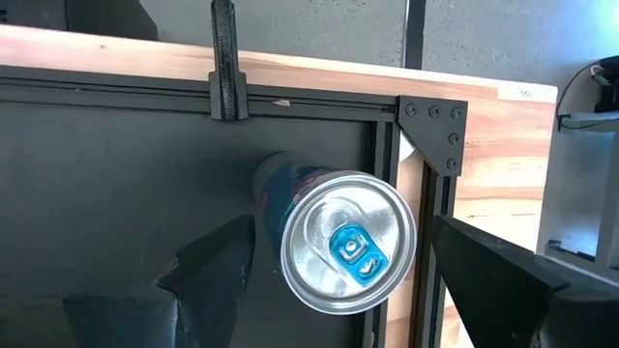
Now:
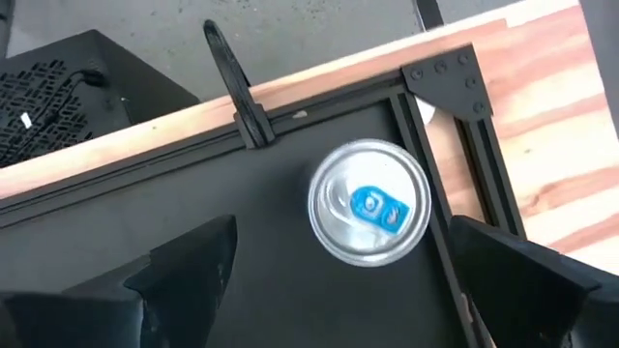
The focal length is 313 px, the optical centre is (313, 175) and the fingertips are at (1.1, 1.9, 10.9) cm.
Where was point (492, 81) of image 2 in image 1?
[468, 143]
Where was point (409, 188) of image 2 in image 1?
[393, 240]
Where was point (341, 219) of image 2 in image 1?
[313, 254]
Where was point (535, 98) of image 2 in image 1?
[495, 171]
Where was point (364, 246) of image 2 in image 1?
[326, 289]
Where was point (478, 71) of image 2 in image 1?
[463, 130]
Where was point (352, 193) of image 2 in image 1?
[336, 228]
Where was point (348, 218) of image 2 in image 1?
[323, 256]
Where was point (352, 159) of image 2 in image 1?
[347, 190]
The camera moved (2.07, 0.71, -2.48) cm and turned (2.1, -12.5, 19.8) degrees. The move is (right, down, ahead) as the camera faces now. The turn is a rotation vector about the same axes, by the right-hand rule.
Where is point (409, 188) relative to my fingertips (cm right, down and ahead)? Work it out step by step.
Same point in image 1: (393, 240)
Lens distortion: small
Corrected for the turn = (393, 240) rotated by (-2.1, 12.5, -19.8) degrees = (493, 212)
Parallax in x = 493 − 409 = 84 px
Pixels from centre = 493 − 313 = 180 px
Depth = (focal length × move right − pixels from centre × move ahead) ÷ parallax = (313 × 2.07 − 180 × (-2.48)) ÷ 84 = (647.91 − (-446.4)) ÷ 84 = 1094.31 ÷ 84 = 13.0 cm
Right of the camera = (x − centre x) × depth ÷ focal length = (409 − 313) × 13.0 ÷ 313 = 4.0 cm
Down from the camera = (y − centre y) × depth ÷ focal length = (188 − 175) × 13.0 ÷ 313 = 0.5 cm
From the fingertips = (right, down, depth) − fingertips = (4.0, 0.5, 13.0) − (1.1, 1.9, 10.9) = (2.9, -1.4, 2.1) cm
If I closed now, would that point be between the fingertips? no
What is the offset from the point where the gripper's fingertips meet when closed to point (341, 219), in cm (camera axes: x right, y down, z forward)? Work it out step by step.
Same point in image 1: (313, 254)
Lens distortion: small
Corrected for the turn = (313, 254) rotated by (-2.1, 12.5, -19.8) degrees = (412, 252)
Parallax in x = 412 − 341 = 71 px
Pixels from centre = 412 − 313 = 99 px
Depth = (focal length × move right − pixels from centre × move ahead) ÷ parallax = (313 × 2.07 − 99 × (-2.48)) ÷ 71 = (647.91 − (-245.52)) ÷ 71 = 893.43 ÷ 71 = 12.6 cm
Right of the camera = (x − centre x) × depth ÷ focal length = (341 − 313) × 12.6 ÷ 313 = 1.1 cm
Down from the camera = (y − centre y) × depth ÷ focal length = (219 − 175) × 12.6 ÷ 313 = 1.8 cm
From the fingertips = (right, down, depth) − fingertips = (1.1, 1.8, 12.6) − (1.1, 1.9, 10.9) = (0.0, -0.1, 1.7) cm
If I closed now, would that point be between the fingertips? no
